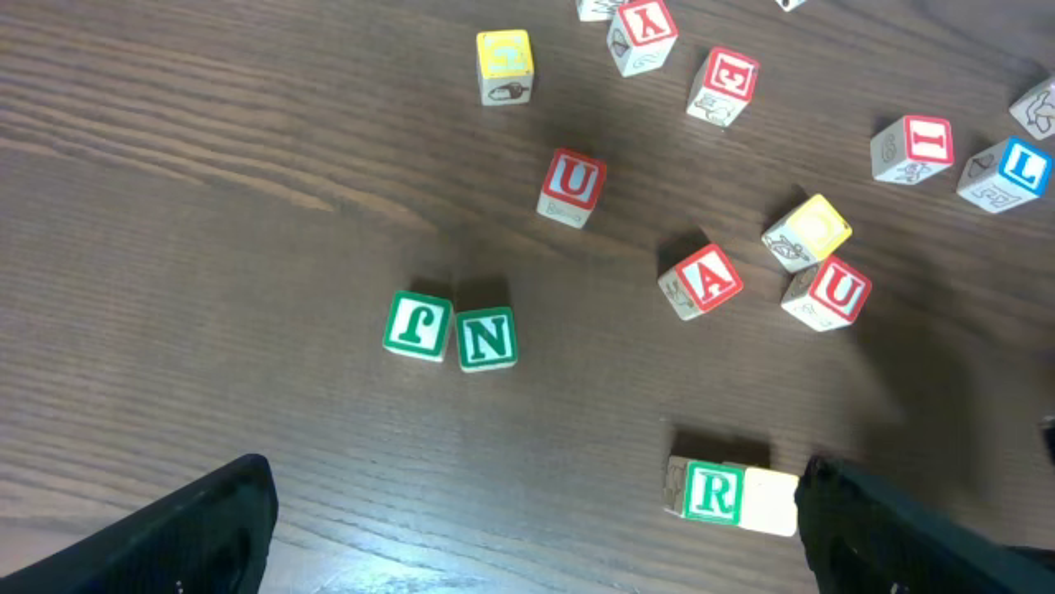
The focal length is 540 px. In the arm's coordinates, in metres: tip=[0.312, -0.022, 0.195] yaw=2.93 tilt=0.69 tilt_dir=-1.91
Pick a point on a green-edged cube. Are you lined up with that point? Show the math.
Green-edged cube: at (704, 485)
Going straight down, the gripper lands at: (487, 444)
Offset right in the image ≈ 0.110 m
Offset up in the image ≈ -0.019 m
Image right, in the arm's axes = (cos(yaw), sin(yaw)) = (cos(2.93), sin(2.93)) = (-0.978, 0.210)
Image up, in the arm's axes = (-sin(yaw), cos(yaw)) = (-0.210, -0.978)
Move = offset right × image right + offset up × image up = 0.110 × (-0.978, 0.210) + (-0.019) × (-0.210, -0.978) = (-0.104, 0.042) m
Goal = tip + move = (0.312, -0.022) + (-0.104, 0.042) = (0.208, 0.020) m
Distance to move = √((-0.104)² + 0.042²) = 0.112 m
Lined up (within 0.02 m)? 0.112 ≥ 0.02, so no
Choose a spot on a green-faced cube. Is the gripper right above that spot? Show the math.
Green-faced cube: at (419, 315)
Going straight down, the gripper lands at: (487, 444)
Offset right in the image ≈ -0.037 m
Offset up in the image ≈ 0.064 m
Image right, in the arm's axes = (cos(yaw), sin(yaw)) = (cos(2.93), sin(2.93)) = (-0.978, 0.210)
Image up, in the arm's axes = (-sin(yaw), cos(yaw)) = (-0.210, -0.978)
Move = offset right × image right + offset up × image up = -0.037 × (-0.978, 0.210) + 0.064 × (-0.210, -0.978) = (0.023, -0.070) m
Goal = tip + move = (0.312, -0.022) + (0.023, -0.070) = (0.335, -0.092) m
Distance to move = √(0.023² + (-0.070)²) = 0.074 m
Lined up (within 0.02 m)? 0.074 ≥ 0.02, so no
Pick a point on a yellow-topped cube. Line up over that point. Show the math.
Yellow-topped cube: at (503, 58)
Going straight down, the gripper lands at: (487, 444)
Offset right in the image ≈ 0.002 m
Offset up in the image ≈ 0.215 m
Image right, in the arm's axes = (cos(yaw), sin(yaw)) = (cos(2.93), sin(2.93)) = (-0.978, 0.210)
Image up, in the arm's axes = (-sin(yaw), cos(yaw)) = (-0.210, -0.978)
Move = offset right × image right + offset up × image up = 0.002 × (-0.978, 0.210) + 0.215 × (-0.210, -0.978) = (-0.047, -0.210) m
Goal = tip + move = (0.312, -0.022) + (-0.047, -0.210) = (0.265, -0.232) m
Distance to move = √((-0.047)² + (-0.210)²) = 0.215 m
Lined up to begin with (within 0.02 m)? 0.215 ≥ 0.02, so no
